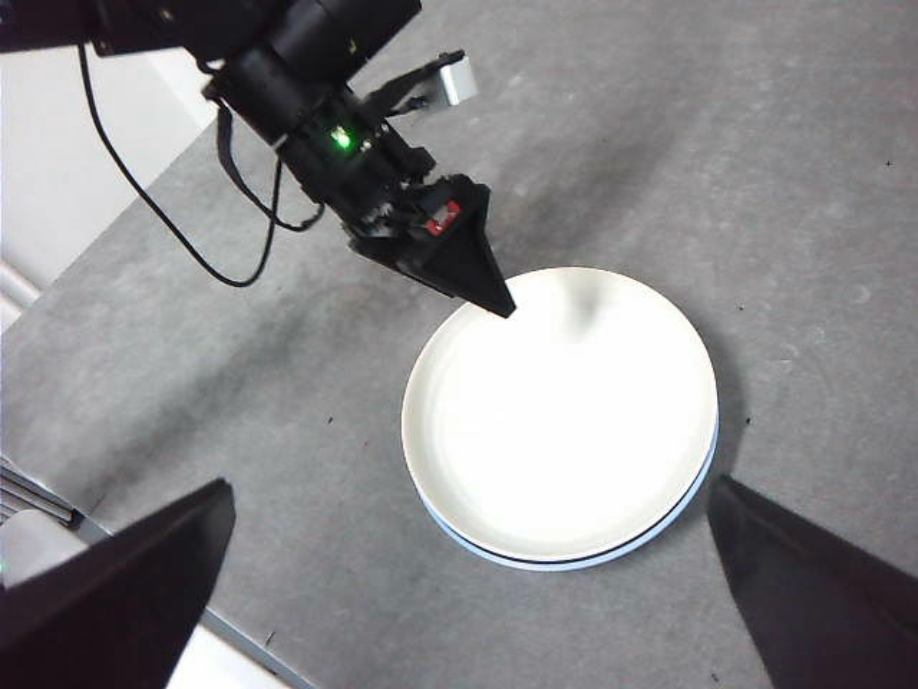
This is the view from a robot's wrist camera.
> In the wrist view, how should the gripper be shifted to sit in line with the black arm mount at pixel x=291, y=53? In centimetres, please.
Correction is 8.3 cm to the left and 8.8 cm up.
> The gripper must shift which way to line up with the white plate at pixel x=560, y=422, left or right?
Right!
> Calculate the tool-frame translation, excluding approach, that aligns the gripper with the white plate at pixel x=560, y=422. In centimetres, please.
The sideways and vertical offset from the gripper's axis to the white plate at pixel x=560, y=422 is 5.9 cm to the right and 13.3 cm down.
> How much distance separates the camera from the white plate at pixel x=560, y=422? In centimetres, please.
Roughly 43.0 cm from the viewpoint.
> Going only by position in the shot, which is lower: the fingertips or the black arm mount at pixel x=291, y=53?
The fingertips are lower in the shot.
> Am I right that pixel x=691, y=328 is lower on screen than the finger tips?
No.
